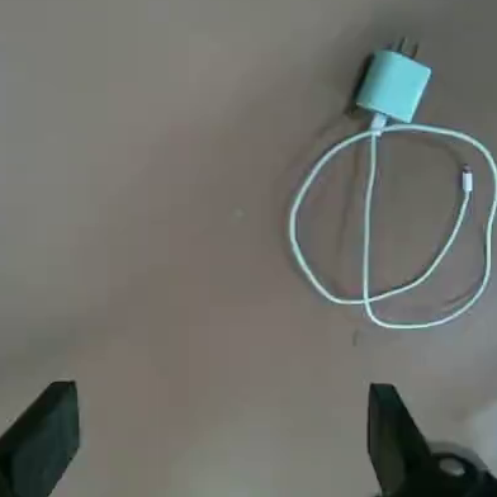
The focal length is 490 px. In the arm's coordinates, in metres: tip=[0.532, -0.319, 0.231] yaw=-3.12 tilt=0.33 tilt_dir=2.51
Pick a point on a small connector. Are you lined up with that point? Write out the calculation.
Small connector: pixel (394, 81)
Spot straight below the gripper: (162, 202)
Offset right in the image: about 0.173 m
Offset up in the image: about 0.085 m
Image right, in the arm's axes = (cos(yaw), sin(yaw)) = (cos(-3.12), sin(-3.12)) = (-1.000, -0.022)
Image up, in the arm's axes = (-sin(yaw), cos(yaw)) = (0.022, -1.000)
Move = offset right * image right + offset up * image up = 0.173 * (-1.000, -0.022) + 0.085 * (0.022, -1.000) = (-0.171, -0.089) m
Goal = tip + move = (0.532, -0.319) + (-0.171, -0.089) = (0.361, -0.408) m
Length of the move = sqrt((-0.171)^2 + (-0.089)^2) = 0.193 m
Lined up (within 0.02 m)? 0.193 >= 0.02, so no
